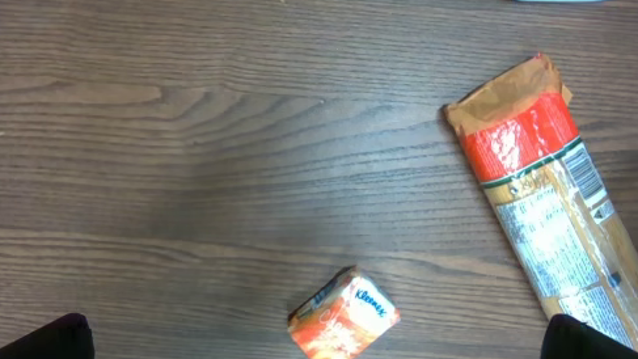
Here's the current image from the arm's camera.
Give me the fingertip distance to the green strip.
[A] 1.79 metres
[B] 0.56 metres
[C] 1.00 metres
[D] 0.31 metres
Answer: [D]
